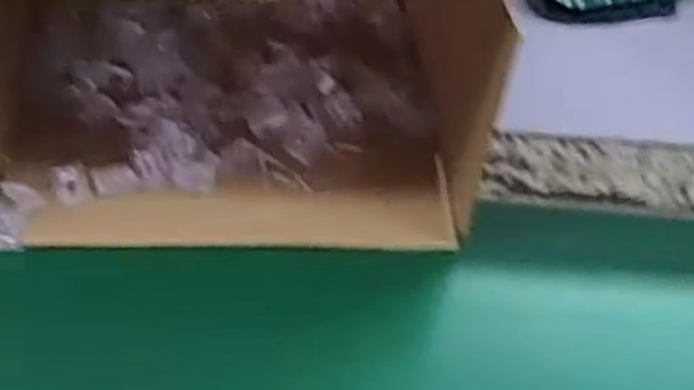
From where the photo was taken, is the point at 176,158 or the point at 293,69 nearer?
the point at 176,158

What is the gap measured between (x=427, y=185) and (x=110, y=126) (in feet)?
0.547

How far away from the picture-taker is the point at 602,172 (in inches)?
18.97

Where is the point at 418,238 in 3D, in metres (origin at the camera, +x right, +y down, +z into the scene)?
(0.033, 0.021, 0.446)

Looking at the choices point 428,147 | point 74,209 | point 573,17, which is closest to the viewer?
point 74,209

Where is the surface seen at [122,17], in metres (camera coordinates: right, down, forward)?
(-0.131, -0.104, 0.514)

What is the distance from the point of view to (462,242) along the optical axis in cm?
44.5

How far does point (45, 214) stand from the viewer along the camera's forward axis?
425 mm

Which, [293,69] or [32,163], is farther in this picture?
[293,69]

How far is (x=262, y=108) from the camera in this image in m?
0.481

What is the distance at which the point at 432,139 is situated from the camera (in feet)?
1.580

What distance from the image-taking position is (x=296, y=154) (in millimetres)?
465

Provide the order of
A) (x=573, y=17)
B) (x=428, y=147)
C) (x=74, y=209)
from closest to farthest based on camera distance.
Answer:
(x=74, y=209), (x=428, y=147), (x=573, y=17)

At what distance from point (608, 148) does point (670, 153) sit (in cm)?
3.2

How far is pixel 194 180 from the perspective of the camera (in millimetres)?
445

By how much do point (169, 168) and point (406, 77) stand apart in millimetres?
148

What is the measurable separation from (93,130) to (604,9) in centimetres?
32.7

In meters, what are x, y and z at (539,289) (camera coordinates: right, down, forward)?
(0.090, 0.044, 0.452)

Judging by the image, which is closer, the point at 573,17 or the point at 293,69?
the point at 293,69

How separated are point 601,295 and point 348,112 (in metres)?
0.152

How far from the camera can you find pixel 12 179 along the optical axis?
1.439 ft

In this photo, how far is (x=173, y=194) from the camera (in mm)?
443
